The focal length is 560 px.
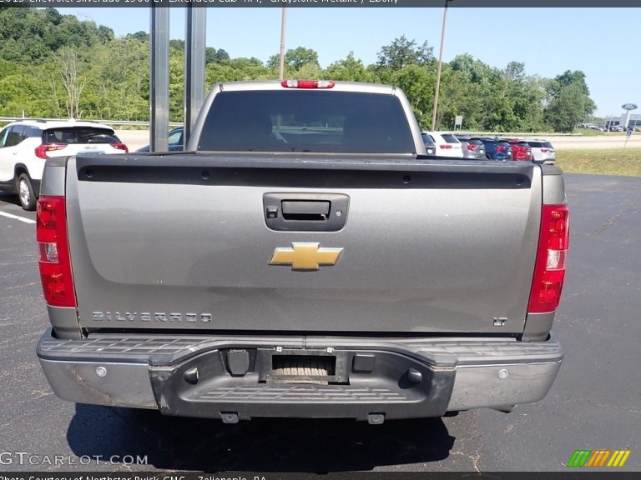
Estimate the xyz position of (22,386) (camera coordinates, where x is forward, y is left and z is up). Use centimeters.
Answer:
(404, 213, -105)

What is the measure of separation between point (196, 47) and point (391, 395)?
18.3 ft

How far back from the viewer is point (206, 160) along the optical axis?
2.50 metres

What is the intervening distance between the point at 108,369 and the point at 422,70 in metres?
56.3

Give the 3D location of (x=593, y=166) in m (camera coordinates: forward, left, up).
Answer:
(34.08, -16.46, 4.46)

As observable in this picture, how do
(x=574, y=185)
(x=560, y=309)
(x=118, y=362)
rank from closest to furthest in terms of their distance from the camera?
(x=118, y=362) < (x=560, y=309) < (x=574, y=185)

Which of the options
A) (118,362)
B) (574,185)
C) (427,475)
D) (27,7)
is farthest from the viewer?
(27,7)

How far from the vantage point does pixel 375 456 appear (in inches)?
130

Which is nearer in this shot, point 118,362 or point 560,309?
point 118,362

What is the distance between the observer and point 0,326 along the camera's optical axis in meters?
5.22

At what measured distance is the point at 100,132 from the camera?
12.3 m

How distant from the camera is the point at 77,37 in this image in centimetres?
7460

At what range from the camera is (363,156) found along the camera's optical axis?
4.01m

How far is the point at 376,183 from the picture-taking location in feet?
8.32

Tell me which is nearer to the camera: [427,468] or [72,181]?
[72,181]

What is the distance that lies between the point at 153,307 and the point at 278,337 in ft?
1.95

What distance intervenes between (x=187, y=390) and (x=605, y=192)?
20364 mm

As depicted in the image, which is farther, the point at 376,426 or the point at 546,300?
the point at 376,426

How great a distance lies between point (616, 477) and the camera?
3145 mm

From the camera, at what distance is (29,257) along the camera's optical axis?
7858 mm

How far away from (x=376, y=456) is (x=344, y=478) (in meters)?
0.31

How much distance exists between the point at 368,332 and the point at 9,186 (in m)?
11.8

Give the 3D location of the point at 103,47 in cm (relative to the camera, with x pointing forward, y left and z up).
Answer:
(6359, 2453, 2181)
